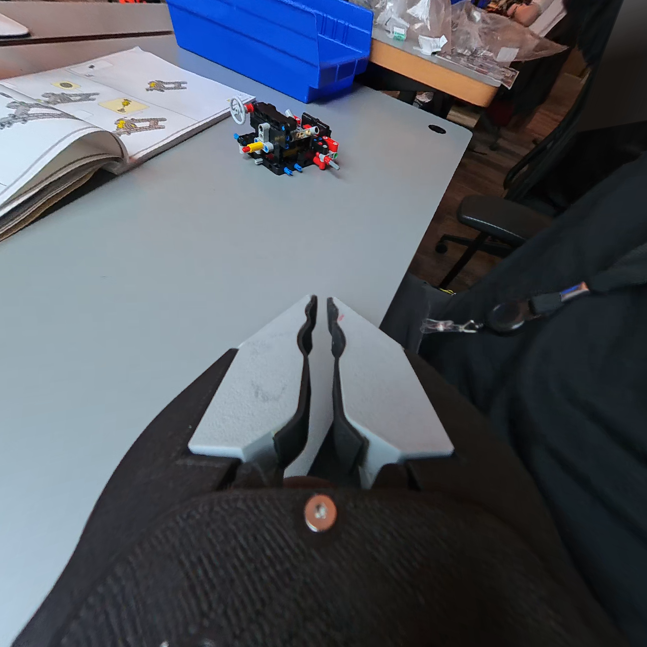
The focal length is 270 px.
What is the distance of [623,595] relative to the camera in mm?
126

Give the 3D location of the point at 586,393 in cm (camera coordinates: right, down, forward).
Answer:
(14.9, 4.0, 15.4)

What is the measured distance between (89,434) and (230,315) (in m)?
0.096

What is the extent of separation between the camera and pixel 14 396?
0.137m

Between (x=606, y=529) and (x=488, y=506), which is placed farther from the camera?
(x=606, y=529)

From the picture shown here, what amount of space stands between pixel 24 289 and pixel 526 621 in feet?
0.853

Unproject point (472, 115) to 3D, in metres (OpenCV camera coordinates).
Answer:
(0.320, -0.445, 0.582)

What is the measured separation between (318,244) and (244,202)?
0.086 metres

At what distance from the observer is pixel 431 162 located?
41.0 cm

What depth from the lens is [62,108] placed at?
0.919 ft

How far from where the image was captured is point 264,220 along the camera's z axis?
0.839 feet

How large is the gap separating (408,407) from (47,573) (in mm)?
154

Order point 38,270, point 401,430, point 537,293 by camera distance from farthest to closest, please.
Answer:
point 537,293 → point 38,270 → point 401,430

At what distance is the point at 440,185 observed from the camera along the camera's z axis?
37.4 centimetres

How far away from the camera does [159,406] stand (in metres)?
0.148

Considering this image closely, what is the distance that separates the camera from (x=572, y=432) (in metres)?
0.152

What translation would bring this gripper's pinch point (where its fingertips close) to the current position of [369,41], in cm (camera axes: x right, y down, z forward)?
(8.6, -50.5, 34.8)

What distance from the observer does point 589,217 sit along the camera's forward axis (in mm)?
213

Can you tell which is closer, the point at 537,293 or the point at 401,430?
the point at 401,430

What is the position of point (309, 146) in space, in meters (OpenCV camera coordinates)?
(-0.017, -0.210, 0.322)

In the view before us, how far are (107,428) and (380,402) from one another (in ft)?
0.469

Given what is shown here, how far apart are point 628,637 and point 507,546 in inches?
6.82

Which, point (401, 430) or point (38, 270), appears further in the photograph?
point (38, 270)

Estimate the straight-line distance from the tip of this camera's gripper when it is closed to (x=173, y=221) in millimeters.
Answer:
164

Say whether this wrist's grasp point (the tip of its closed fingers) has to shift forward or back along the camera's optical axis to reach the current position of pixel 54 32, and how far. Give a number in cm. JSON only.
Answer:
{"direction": "forward", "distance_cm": 25.3}

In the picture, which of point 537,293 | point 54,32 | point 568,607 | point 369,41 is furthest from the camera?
point 369,41

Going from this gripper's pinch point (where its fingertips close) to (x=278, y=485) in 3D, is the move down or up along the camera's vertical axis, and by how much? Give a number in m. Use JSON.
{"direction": "down", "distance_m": 0.092}
